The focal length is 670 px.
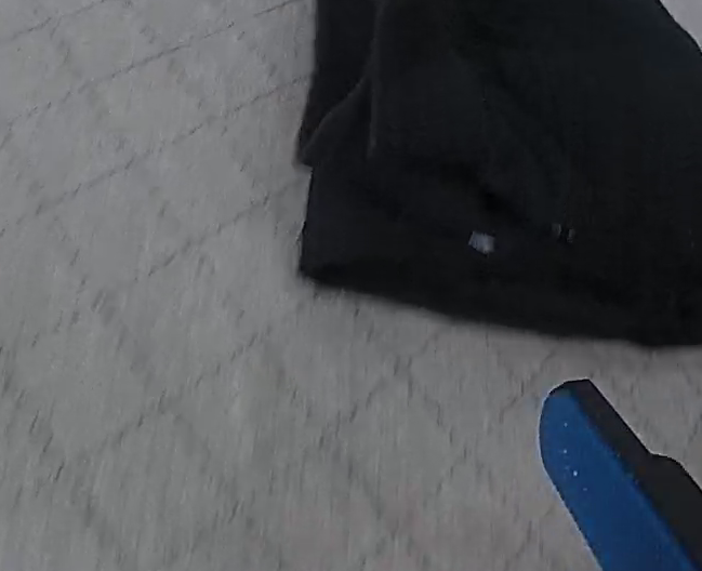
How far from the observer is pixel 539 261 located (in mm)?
201

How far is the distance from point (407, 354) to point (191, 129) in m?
0.104

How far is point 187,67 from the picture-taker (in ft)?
0.746

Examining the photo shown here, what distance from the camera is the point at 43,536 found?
0.148 meters

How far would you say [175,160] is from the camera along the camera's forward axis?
210 mm

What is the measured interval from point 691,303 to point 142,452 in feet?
0.632

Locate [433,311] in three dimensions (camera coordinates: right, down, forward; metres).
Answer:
(0.027, 0.009, 0.220)

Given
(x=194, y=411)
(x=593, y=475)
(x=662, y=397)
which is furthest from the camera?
(x=662, y=397)

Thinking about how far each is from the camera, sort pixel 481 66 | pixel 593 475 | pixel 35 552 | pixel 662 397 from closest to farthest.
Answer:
1. pixel 593 475
2. pixel 35 552
3. pixel 481 66
4. pixel 662 397

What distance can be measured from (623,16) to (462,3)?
0.294ft

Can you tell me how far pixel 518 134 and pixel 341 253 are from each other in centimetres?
6.4

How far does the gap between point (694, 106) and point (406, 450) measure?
0.602 feet

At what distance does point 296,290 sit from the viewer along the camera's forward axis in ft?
0.679

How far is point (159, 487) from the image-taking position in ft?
0.544

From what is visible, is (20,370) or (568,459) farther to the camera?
(20,370)

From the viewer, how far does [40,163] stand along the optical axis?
0.628ft

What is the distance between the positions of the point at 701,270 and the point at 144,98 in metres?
0.201

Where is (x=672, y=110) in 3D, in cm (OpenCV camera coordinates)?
(13.2, -6.5, 24.1)

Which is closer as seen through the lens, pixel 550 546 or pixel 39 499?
pixel 39 499

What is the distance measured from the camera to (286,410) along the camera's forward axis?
7.43 inches

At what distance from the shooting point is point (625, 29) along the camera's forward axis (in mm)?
256

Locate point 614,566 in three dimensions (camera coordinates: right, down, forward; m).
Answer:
(0.039, 0.042, 0.086)

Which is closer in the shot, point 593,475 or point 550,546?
point 593,475
